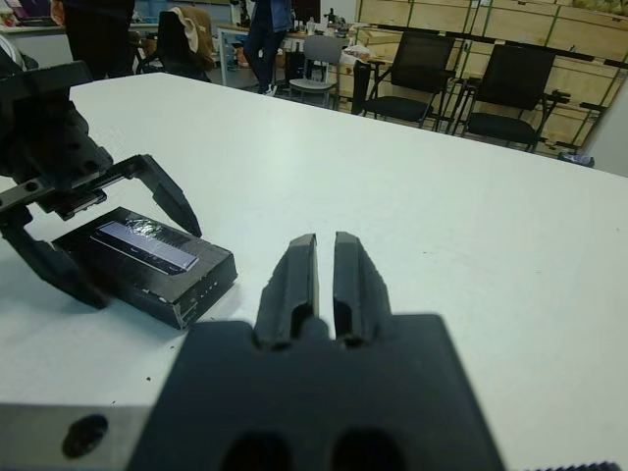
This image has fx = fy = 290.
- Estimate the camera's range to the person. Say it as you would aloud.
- ten feet
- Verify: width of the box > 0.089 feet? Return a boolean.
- true
